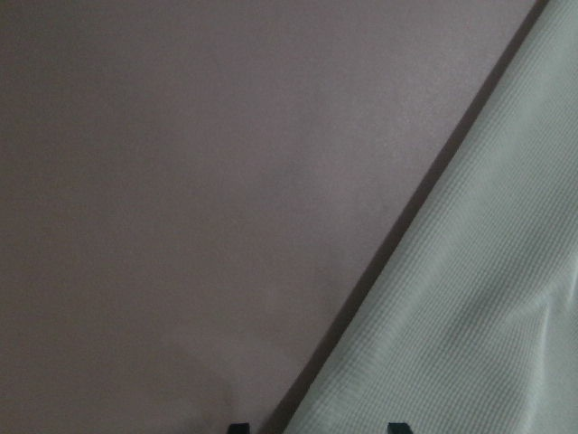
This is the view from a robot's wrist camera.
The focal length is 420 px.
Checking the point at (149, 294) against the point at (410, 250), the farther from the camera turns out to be the point at (410, 250).
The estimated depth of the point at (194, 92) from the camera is 146 millimetres.
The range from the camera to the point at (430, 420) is 185 millimetres.
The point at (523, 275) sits 209 millimetres from the camera.
